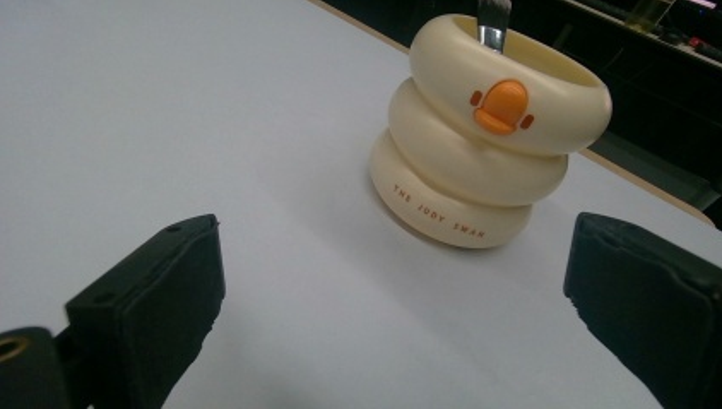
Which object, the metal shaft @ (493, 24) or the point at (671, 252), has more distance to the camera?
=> The metal shaft @ (493, 24)
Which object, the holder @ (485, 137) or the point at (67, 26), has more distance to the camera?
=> The point at (67, 26)
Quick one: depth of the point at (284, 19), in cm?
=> 40.6 cm
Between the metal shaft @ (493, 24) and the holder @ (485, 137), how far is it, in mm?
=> 81 mm
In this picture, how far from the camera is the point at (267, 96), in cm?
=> 26.9 cm
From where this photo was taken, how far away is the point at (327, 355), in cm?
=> 14.1 cm
